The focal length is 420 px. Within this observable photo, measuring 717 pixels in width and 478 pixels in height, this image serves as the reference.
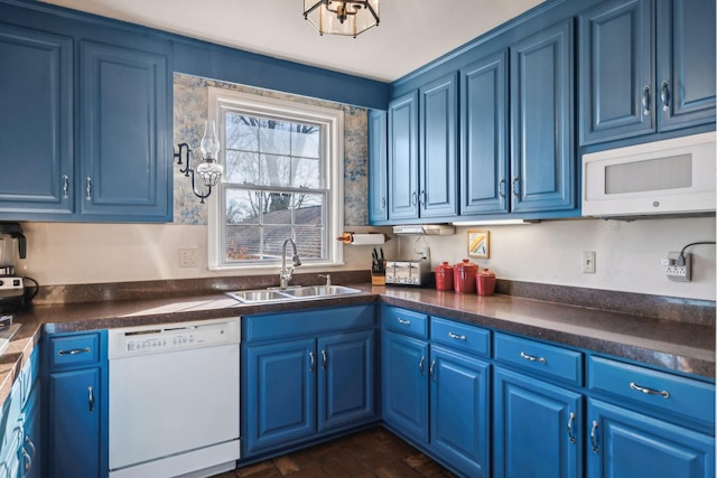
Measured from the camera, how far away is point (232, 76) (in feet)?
8.32

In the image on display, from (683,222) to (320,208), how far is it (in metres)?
2.24

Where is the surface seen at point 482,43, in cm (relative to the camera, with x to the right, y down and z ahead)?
(70, -111, 237)

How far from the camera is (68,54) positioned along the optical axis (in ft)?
6.73

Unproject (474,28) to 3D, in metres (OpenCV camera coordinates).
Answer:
(0.64, -1.15, 2.30)

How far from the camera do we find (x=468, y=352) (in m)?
2.04

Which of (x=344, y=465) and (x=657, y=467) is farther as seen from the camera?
(x=344, y=465)

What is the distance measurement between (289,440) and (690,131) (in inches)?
93.7

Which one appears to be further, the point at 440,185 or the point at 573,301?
the point at 440,185

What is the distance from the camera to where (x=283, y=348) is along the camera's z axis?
2.35 meters

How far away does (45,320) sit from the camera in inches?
71.5

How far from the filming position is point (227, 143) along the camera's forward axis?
9.40 feet

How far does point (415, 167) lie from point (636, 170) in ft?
4.73

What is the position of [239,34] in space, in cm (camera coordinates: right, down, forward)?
(-67, -115, 234)

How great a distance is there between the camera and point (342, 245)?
3.24m

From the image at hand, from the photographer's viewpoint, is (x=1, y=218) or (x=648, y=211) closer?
(x=648, y=211)

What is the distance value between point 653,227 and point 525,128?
75cm

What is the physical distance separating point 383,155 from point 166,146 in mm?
1542

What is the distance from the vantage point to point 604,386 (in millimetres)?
1499

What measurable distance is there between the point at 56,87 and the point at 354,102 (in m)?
1.75

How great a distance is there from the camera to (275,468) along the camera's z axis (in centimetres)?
228

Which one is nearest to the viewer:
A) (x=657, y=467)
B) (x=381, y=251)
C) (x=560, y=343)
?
(x=657, y=467)

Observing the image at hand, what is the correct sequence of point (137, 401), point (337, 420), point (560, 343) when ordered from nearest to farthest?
1. point (560, 343)
2. point (137, 401)
3. point (337, 420)
